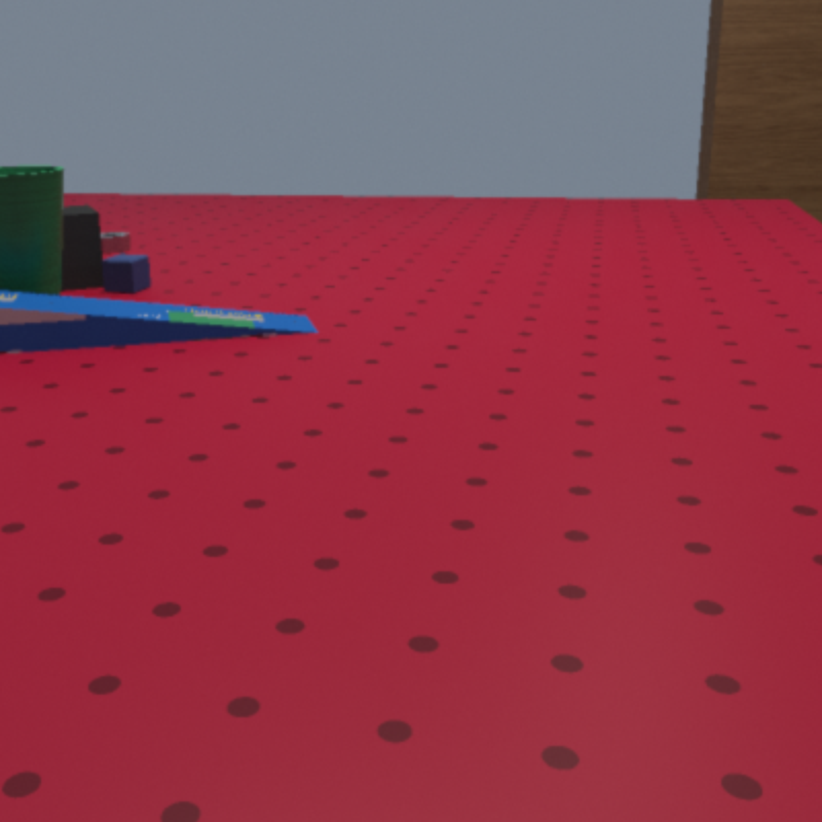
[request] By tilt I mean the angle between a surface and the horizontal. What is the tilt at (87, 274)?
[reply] 90°.
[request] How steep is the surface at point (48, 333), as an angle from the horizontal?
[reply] 90°.
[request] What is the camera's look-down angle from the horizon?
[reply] 19°.
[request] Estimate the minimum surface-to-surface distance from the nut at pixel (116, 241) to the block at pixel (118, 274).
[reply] 14.3 centimetres.
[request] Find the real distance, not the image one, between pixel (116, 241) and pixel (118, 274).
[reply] 16.8 centimetres.
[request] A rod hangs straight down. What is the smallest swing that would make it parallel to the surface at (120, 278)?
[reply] 0°.
